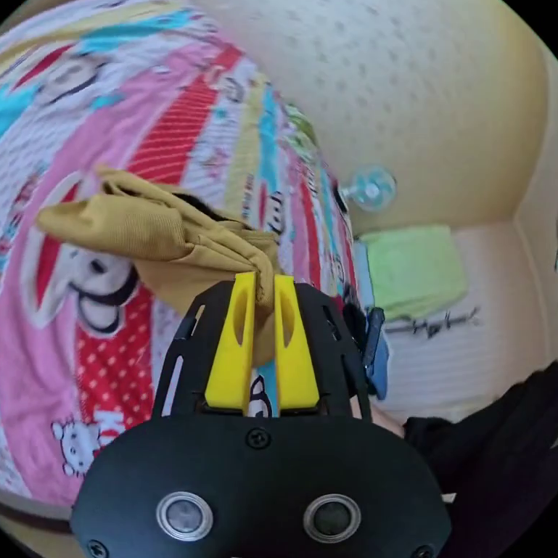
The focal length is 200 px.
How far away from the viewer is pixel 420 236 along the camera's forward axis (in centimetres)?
199.1

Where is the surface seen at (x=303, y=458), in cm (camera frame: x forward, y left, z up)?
(4.2, -0.7, -4.7)

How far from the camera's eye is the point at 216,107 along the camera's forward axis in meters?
0.440

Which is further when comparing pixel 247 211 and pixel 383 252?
pixel 383 252

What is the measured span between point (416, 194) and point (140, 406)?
2284mm

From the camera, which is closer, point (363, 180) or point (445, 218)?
point (363, 180)

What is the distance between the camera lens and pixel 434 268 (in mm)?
1841

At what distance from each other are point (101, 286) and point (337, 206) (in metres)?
1.443

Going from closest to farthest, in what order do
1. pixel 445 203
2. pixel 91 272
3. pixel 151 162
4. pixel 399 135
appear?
pixel 91 272
pixel 151 162
pixel 399 135
pixel 445 203

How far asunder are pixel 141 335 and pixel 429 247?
2549mm

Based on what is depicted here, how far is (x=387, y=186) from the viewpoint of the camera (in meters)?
1.260

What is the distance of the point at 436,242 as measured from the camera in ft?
6.198

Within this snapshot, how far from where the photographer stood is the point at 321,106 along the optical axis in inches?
39.83

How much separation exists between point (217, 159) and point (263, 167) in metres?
0.224

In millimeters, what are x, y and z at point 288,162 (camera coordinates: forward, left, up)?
(800, -45, 499)

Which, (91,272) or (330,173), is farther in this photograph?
(330,173)

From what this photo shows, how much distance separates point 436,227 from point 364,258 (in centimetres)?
97.1

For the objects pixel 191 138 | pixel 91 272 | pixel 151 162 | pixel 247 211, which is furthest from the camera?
pixel 247 211

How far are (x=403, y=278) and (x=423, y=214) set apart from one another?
2.424 feet

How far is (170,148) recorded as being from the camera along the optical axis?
0.311 metres

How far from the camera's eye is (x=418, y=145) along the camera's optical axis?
115.7cm

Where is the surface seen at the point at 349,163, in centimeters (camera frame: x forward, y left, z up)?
(141.9, -56.5, 90.6)

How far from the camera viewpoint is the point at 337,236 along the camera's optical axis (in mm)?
1195
